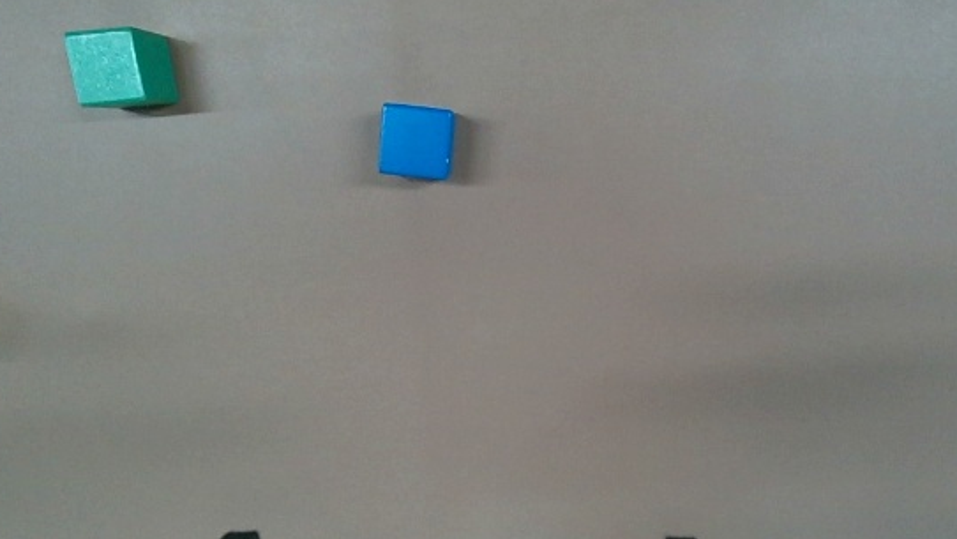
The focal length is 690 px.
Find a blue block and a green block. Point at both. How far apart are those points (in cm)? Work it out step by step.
Blue block: pixel (417, 133), depth ≈ 48.3 cm
Green block: pixel (119, 64), depth ≈ 47.0 cm
Difference across the image ≈ 21.1 cm
Depth difference = 48.3 - 47.0 = 1.3 cm
Total distance = √(difference across the image² + depth difference²) = √(21.1² + 1.3²) = 21.1 cm
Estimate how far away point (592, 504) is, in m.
0.606
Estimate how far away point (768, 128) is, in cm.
53.0
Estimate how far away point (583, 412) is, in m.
0.585
